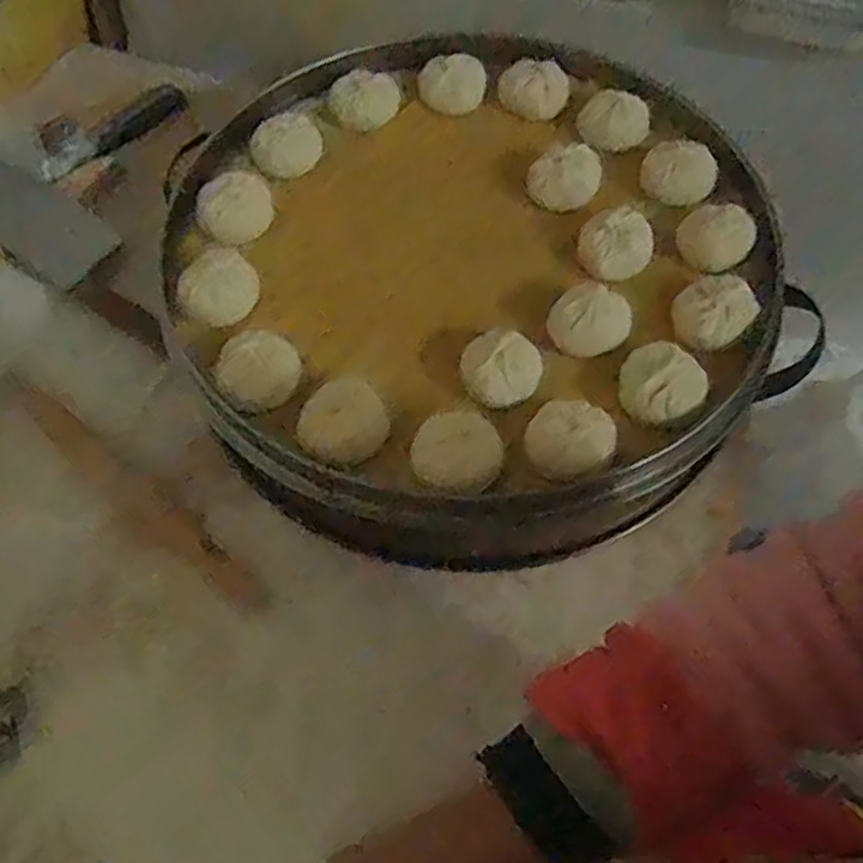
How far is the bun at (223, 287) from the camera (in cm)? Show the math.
Opposite edges: (176, 287), (260, 287)
True span: about 6.5 cm
Span in pixels = 260 - 176 = 84 px
Focal length: about 760 px
Distance = focal length * true span / span in pixels = 760 * 6.5 / 84 = 58.8 cm
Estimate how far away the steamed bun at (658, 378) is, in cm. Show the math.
Opposite edges: (618, 383), (709, 383)
True span: about 6.6 cm
Span in pixels = 709 - 618 = 91 px
Distance = focal length * true span / span in pixels = 760 * 6.6 / 91 = 55.1 cm
